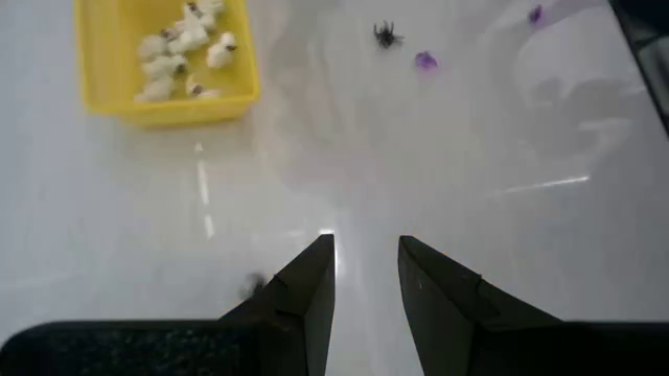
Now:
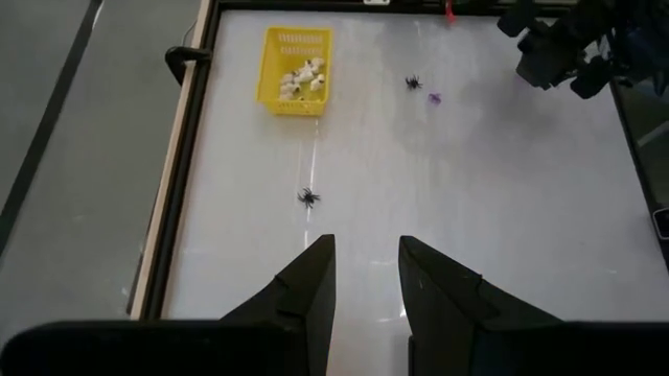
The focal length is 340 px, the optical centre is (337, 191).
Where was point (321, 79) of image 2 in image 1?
[229, 44]
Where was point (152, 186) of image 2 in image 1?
out of view
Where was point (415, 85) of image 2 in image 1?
[390, 39]
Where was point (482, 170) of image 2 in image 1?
[515, 169]
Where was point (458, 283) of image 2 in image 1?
on the gripper
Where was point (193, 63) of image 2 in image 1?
out of view
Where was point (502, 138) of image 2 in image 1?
[526, 112]
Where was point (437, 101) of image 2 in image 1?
[431, 64]
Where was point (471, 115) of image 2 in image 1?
[480, 81]
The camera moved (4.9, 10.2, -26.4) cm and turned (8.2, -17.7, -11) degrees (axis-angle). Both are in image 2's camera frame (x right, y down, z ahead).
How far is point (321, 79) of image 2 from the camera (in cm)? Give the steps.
Match in image 1: (229, 44)
Lens distortion: small
Corrected for the turn = (229, 44) rotated by (-8.2, 17.7, 11) degrees = (362, 96)
Parallax in x = 362 - 321 = 41 px
Pixels from centre = 362 - 337 = 25 px
Depth = (focal length * move right - pixels from centre * move ahead) / parallax = (340 * 4.9 - 25 * (-26.4)) / 41 = (1666 - (-660)) / 41 = 2326 / 41 = 56.7 cm
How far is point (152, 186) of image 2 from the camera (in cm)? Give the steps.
Match in image 1: out of view, so can't triangulate
Depth ≈ 144.0 cm
